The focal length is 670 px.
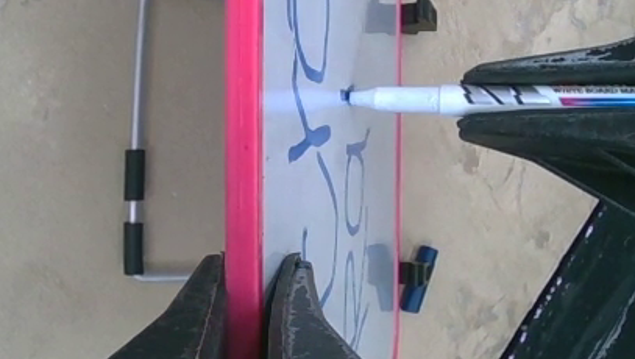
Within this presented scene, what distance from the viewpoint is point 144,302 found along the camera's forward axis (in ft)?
1.14

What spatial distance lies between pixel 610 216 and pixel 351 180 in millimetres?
331

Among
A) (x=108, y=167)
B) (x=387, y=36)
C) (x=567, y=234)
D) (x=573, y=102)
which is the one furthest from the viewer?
(x=567, y=234)

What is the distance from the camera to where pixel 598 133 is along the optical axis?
0.617 feet

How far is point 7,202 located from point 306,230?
0.715 ft

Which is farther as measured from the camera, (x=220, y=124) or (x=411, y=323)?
(x=411, y=323)

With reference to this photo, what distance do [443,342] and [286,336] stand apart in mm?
353

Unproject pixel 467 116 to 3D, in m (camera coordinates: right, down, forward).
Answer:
(0.046, -0.019, 0.207)

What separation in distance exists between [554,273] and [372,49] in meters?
0.28

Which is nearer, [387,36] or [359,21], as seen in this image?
[359,21]

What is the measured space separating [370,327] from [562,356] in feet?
0.83

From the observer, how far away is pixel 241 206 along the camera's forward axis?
118 mm

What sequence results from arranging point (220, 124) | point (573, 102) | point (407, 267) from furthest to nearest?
1. point (407, 267)
2. point (220, 124)
3. point (573, 102)

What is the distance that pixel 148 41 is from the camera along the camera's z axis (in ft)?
1.13

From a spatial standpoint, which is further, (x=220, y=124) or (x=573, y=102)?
(x=220, y=124)

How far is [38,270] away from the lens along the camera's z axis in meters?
0.33

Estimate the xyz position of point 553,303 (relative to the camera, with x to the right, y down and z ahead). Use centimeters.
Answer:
(16.1, 8.5, 46.6)

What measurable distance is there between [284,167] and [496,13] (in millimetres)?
346

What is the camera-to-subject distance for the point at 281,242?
13.3 centimetres

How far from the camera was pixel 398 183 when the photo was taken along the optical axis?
1.295ft

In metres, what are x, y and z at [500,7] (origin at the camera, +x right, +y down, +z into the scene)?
(0.120, -0.113, 0.442)

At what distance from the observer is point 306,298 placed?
0.12 meters

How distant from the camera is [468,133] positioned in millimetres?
207
